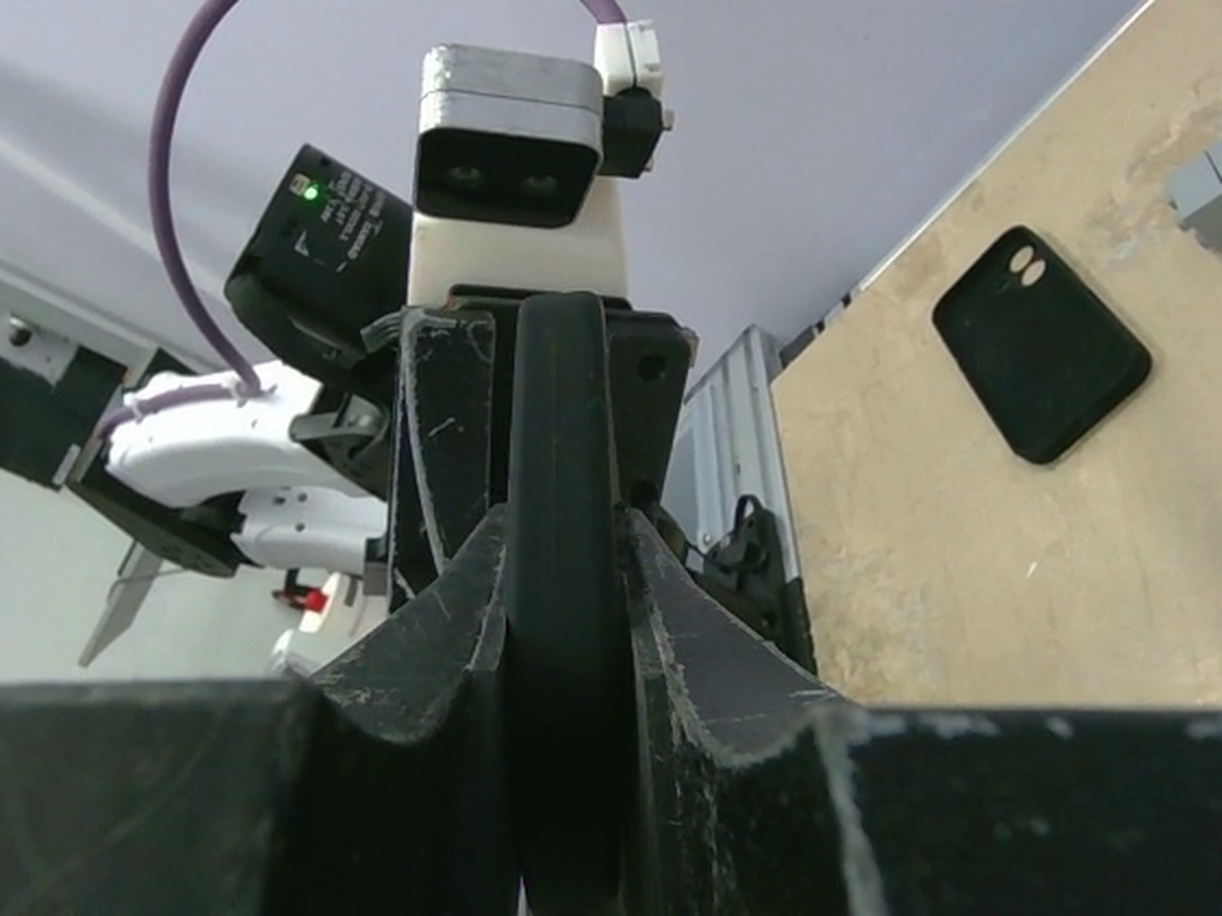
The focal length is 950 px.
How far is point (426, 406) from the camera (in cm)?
22.4
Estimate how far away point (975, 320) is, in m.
0.544
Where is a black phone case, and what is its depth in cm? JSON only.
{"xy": [1051, 357], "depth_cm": 47.7}
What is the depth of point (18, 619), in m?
2.516
